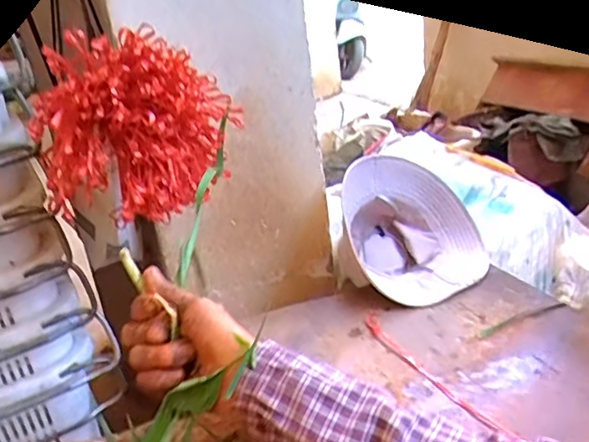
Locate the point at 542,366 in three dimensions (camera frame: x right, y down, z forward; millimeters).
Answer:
(290, 170, 645)

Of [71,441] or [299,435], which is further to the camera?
[71,441]

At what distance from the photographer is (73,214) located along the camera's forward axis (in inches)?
33.95

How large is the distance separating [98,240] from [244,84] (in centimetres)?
33.1

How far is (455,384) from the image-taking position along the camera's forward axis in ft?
2.054

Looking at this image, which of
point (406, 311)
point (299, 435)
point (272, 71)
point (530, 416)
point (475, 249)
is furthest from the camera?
point (475, 249)

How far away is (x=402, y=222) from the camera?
1.062m

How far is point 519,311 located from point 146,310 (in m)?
0.559

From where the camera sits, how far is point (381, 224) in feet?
3.545

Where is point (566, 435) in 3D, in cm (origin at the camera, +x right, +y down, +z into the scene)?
(27.0, 21.3, 54.8)

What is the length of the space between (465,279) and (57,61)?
2.689 feet

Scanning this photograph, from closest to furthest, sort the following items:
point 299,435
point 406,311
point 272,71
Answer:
point 299,435 → point 406,311 → point 272,71

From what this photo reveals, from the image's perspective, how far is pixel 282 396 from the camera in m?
0.360

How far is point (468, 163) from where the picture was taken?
4.636 feet

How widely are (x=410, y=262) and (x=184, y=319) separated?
67.5 cm

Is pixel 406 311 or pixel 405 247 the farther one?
pixel 405 247

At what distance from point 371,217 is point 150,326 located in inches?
28.51

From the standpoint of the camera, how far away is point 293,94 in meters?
0.893

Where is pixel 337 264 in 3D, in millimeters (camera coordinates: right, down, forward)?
(75, 75, 967)

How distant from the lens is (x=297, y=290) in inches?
37.73

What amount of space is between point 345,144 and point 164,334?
5.238 feet

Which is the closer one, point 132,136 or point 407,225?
point 132,136

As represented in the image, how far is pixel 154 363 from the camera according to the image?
0.394m
